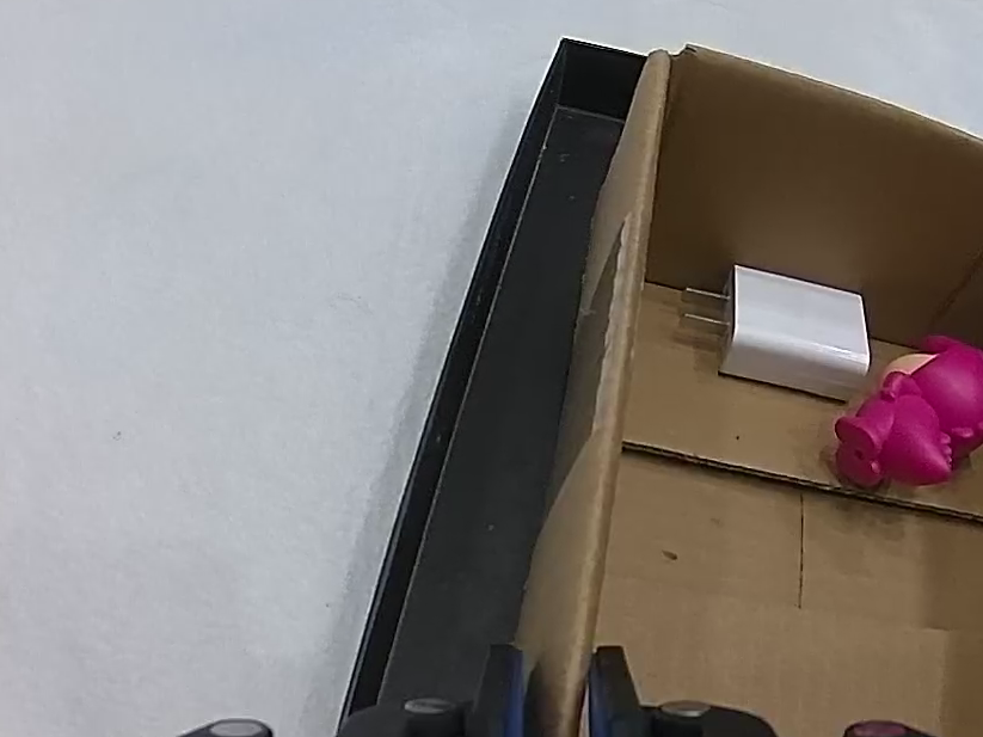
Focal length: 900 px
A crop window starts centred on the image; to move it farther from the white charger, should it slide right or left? left
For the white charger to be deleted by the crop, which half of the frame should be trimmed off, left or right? right
